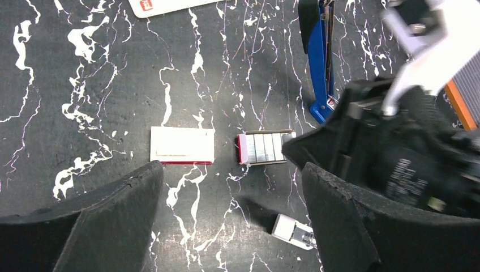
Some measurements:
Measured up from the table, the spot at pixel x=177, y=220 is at 0.0 cm.
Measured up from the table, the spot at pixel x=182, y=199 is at 0.0 cm.
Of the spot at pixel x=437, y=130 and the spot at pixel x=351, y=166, the spot at pixel x=437, y=130 is higher.
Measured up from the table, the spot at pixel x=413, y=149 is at 18.3 cm.
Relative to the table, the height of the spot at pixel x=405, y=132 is 18.0 cm.
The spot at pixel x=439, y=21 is 21.1 cm above the table.
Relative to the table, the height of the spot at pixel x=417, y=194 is 18.3 cm.
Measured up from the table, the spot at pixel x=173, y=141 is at 1.6 cm.
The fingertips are 14.1 cm off the table.
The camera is 28.4 cm above the table.
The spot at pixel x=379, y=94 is 17.0 cm above the table.
